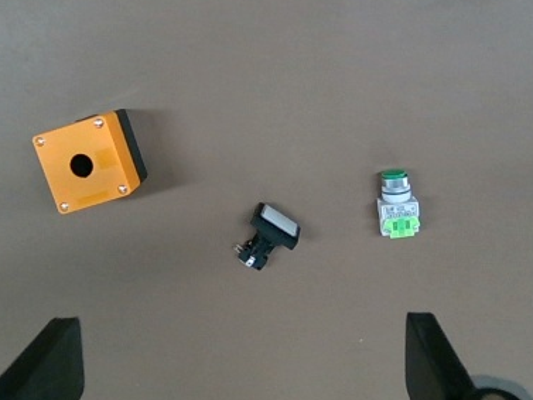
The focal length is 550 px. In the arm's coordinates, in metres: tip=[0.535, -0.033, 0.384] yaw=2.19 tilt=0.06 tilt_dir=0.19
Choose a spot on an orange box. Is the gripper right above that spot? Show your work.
Orange box: pixel (86, 160)
Going straight down, the gripper lands at: (281, 126)
Offset right in the picture ≈ -0.177 m
Offset up in the picture ≈ -0.020 m
Picture right, in the arm's axes = (cos(yaw), sin(yaw)) = (cos(2.19), sin(2.19)) = (-0.580, 0.814)
Picture up, in the arm's axes = (-sin(yaw), cos(yaw)) = (-0.814, -0.580)
Move = offset right × picture right + offset up × picture up = -0.177 × (-0.580, 0.814) + (-0.020) × (-0.814, -0.580) = (0.119, -0.132) m
New position = tip + move = (0.535, -0.033) + (0.119, -0.132) = (0.654, -0.165) m
Distance to move = √(0.119² + (-0.132)²) = 0.178 m
Lined up (within 0.02 m)? 0.178 ≥ 0.02, so no
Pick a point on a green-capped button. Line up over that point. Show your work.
Green-capped button: pixel (395, 204)
Going straight down, the gripper lands at: (281, 126)
Offset right in the picture ≈ 0.110 m
Offset up in the picture ≈ -0.075 m
Picture right, in the arm's axes = (cos(yaw), sin(yaw)) = (cos(2.19), sin(2.19)) = (-0.580, 0.814)
Picture up, in the arm's axes = (-sin(yaw), cos(yaw)) = (-0.814, -0.580)
Move = offset right × picture right + offset up × picture up = 0.110 × (-0.580, 0.814) + (-0.075) × (-0.814, -0.580) = (-0.003, 0.133) m
New position = tip + move = (0.535, -0.033) + (-0.003, 0.133) = (0.532, 0.100) m
Distance to move = √((-0.003)² + 0.133²) = 0.133 m
Lined up to begin with (within 0.02 m)? 0.133 ≥ 0.02, so no
